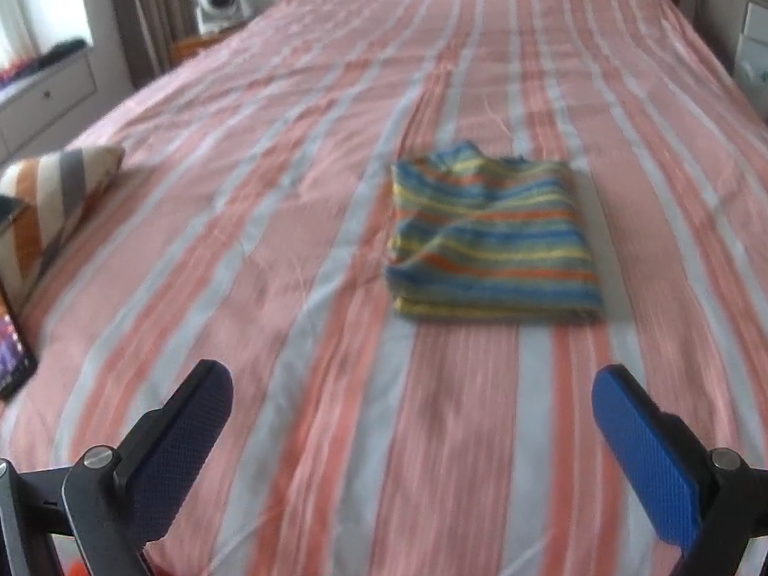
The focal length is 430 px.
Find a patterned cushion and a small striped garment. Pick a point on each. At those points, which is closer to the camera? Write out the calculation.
Patterned cushion: pixel (60, 186), depth ≈ 43.9 cm
Small striped garment: pixel (490, 239), depth ≈ 38.2 cm
Depths: 38.2 < 43.9
Closer to the camera: small striped garment
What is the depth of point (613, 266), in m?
0.382
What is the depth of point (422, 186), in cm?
45.7
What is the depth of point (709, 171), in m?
0.515
